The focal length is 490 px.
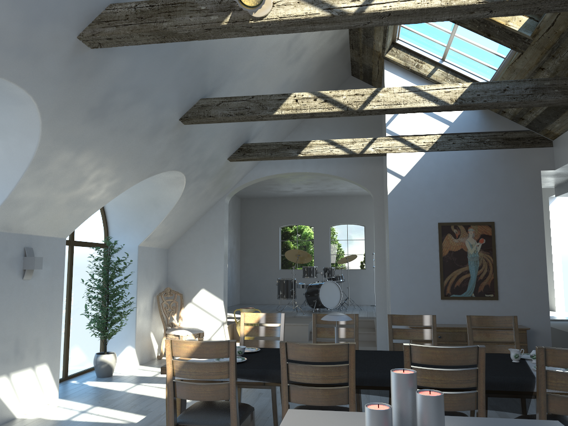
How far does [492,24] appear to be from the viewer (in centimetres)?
499

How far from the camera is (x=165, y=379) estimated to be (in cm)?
652

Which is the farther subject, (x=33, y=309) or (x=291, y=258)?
(x=291, y=258)

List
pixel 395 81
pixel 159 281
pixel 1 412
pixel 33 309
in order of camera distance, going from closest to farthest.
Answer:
1. pixel 1 412
2. pixel 33 309
3. pixel 395 81
4. pixel 159 281

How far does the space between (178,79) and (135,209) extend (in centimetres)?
315

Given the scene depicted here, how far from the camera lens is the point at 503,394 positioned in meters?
3.19

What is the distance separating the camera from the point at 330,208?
44.3 ft

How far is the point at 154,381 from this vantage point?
21.1 feet

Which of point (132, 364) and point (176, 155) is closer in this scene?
point (176, 155)

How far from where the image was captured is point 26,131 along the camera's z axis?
4.02 meters

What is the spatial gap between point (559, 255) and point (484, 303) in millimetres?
5576

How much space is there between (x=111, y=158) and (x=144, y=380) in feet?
10.1

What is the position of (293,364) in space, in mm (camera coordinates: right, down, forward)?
(60, 930, 3026)

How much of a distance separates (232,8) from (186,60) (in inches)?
57.6

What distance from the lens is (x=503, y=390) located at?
3186 millimetres

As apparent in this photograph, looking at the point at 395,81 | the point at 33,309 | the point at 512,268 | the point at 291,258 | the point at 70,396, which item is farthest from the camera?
the point at 291,258

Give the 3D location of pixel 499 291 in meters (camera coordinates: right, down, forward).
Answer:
(2.88, 1.05, 6.56)

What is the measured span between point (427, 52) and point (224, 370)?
5.55 m

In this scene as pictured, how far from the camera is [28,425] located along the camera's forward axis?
462cm

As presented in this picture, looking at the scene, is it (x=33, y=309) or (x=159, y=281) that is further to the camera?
(x=159, y=281)

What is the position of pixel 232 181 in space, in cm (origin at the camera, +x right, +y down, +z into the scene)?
(-88, -53, 835)

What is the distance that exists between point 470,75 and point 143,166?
4543 mm

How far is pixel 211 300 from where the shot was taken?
8.47 meters
